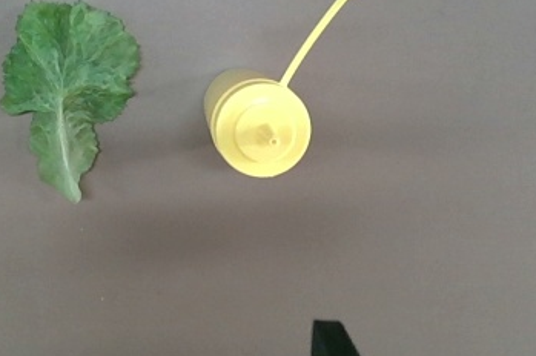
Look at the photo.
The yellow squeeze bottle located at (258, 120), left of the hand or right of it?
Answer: I'm going with right.
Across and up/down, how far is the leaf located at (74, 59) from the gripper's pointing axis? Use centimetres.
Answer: Shift 8.0 centimetres left and 7.0 centimetres up.
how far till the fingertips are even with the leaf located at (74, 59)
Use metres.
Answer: Something like 0.370 metres.
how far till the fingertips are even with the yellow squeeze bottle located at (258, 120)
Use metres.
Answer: About 0.212 metres.
